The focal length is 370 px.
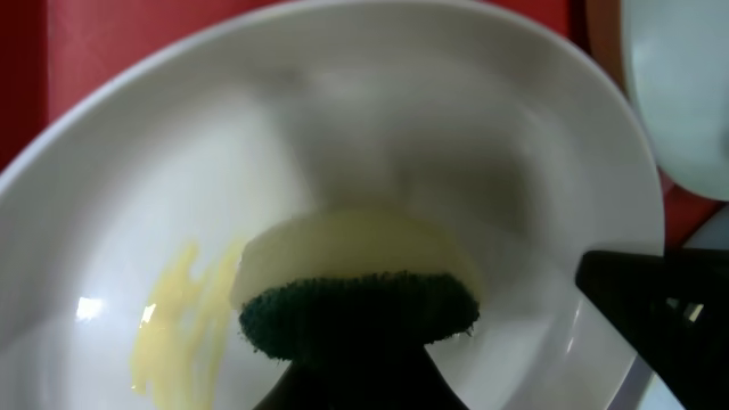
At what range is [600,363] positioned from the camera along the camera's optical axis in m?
0.13

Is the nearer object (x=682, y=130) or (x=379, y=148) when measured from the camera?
(x=379, y=148)

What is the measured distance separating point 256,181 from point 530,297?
0.336 ft

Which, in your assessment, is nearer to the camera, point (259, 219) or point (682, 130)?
point (259, 219)

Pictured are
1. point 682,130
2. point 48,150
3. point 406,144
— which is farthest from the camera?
point 682,130

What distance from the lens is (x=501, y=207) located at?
11.4 centimetres

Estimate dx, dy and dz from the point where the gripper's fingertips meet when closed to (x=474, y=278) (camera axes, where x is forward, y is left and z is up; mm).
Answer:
(25, -36, 10)

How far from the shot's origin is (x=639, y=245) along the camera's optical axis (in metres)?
0.12

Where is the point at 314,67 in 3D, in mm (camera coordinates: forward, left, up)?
(84, 11, 32)

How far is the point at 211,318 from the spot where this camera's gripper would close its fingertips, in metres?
0.04

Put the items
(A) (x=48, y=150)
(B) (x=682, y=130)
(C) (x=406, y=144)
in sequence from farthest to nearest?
(B) (x=682, y=130)
(C) (x=406, y=144)
(A) (x=48, y=150)

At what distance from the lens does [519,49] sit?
0.310 ft

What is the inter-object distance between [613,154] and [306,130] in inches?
3.71

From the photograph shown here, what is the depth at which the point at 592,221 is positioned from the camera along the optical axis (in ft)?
0.41

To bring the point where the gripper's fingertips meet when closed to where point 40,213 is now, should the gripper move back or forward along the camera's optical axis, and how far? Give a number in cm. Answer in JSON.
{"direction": "back", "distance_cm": 1.9}

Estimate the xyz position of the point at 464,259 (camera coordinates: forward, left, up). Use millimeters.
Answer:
(116, -31, -16)

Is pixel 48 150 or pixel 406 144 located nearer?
pixel 48 150

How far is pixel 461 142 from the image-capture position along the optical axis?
10.2 cm

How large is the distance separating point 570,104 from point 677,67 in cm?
4.8

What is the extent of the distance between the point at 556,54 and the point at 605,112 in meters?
0.03

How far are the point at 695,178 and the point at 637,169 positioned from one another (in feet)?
0.11

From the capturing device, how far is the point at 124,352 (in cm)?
9.1

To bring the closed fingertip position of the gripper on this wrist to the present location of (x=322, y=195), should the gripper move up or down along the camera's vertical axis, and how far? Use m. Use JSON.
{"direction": "up", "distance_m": 0.037}

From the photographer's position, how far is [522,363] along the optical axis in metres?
0.14

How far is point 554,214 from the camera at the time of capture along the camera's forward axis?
12.2cm

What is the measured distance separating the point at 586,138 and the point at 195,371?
131mm

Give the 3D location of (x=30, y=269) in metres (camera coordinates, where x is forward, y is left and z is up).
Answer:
(0.079, 0.072, -0.013)
